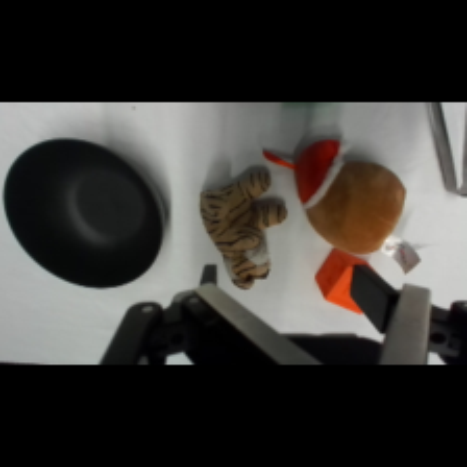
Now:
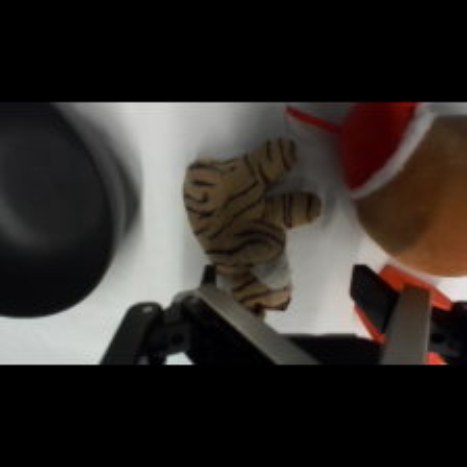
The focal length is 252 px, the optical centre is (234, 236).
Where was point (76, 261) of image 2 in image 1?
[129, 253]
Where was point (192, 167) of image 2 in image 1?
[208, 196]
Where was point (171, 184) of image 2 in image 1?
[191, 200]
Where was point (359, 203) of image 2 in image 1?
[307, 211]
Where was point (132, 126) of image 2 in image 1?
[165, 165]
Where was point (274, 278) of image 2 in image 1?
[257, 258]
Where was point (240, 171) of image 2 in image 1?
[235, 193]
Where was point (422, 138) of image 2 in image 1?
[335, 176]
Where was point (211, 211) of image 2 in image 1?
[219, 220]
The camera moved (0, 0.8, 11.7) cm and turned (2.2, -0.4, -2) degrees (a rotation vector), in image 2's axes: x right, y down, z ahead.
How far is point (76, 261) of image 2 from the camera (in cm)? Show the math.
Same point in image 1: (129, 253)
Lens distortion: small
Without the rotation = (129, 253) rotated by (-2.2, 0.4, 2) degrees = (130, 259)
Shift in x = 130 - 76 = 54 px
Pixels from centre = 130 - 234 = -104 px
Depth = (focal length · move right - pixels from centre · move ahead) / shift = (252 · 0 - (-104) · 11.7) / 54 = (0 - (-1216.8)) / 54 = 1216.8 / 54 = 22.5 cm
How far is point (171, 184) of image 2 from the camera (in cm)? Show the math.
Same point in image 1: (191, 200)
Lens distortion: small
Without the rotation = (191, 200) rotated by (-2.2, 0.4, 2) degrees = (194, 208)
Shift in y = 208 - 184 = 24 px
Pixels from centre = 208 - 236 = -28 px
Depth = (focal length · move down - pixels from centre · move ahead) / shift = (252 · 0.8 - (-28) · 11.7) / 24 = (201.6 - (-327.6)) / 24 = 529.2 / 24 = 22.1 cm
